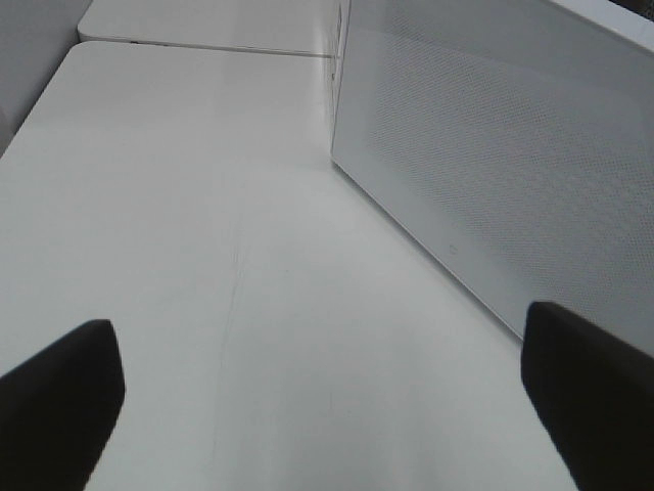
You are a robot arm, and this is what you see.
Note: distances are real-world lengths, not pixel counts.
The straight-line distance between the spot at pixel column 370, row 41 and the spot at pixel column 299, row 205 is seventeen centimetres.
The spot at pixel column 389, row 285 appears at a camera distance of forty-six centimetres.
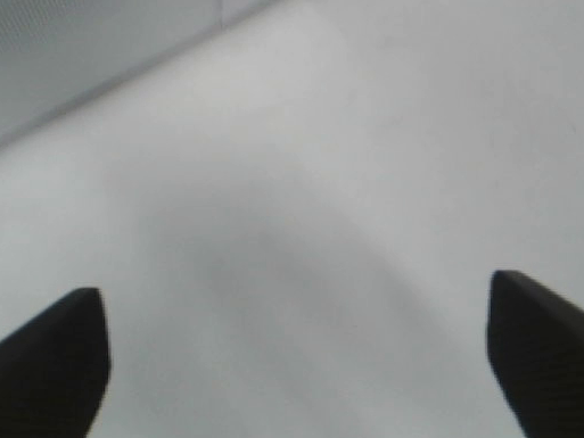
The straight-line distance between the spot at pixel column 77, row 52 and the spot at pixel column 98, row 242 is eight centimetres.
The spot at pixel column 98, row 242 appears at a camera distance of twenty-six centimetres.
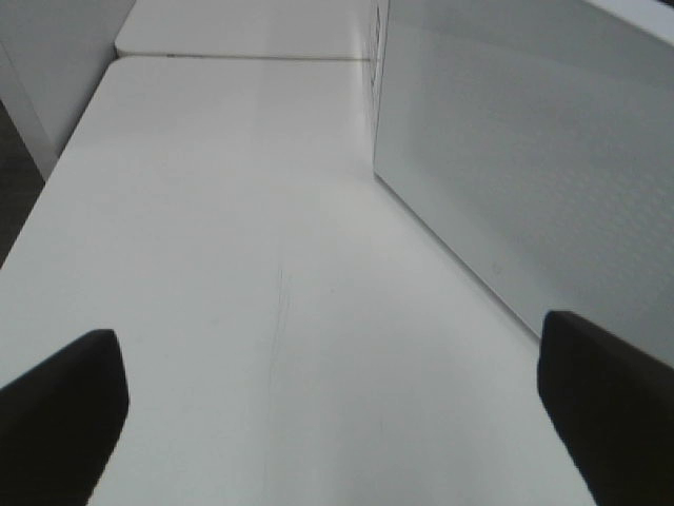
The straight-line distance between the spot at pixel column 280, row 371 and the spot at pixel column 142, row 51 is fifty centimetres.
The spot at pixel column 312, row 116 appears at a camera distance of sixty-one centimetres.
